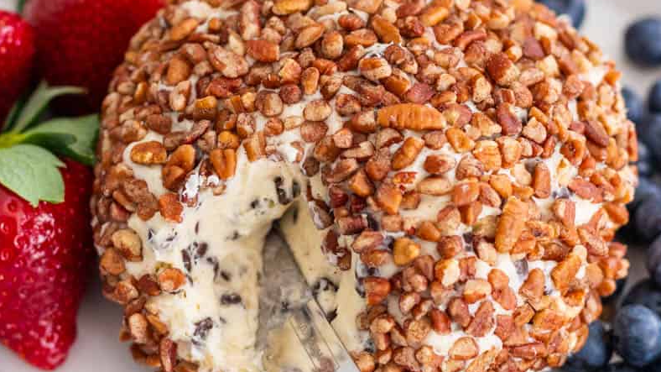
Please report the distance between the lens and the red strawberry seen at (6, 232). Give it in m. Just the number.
0.450
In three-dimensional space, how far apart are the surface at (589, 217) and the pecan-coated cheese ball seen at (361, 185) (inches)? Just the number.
2.0
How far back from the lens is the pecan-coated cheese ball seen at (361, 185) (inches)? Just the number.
16.7
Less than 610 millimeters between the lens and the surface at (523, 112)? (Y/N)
Y.
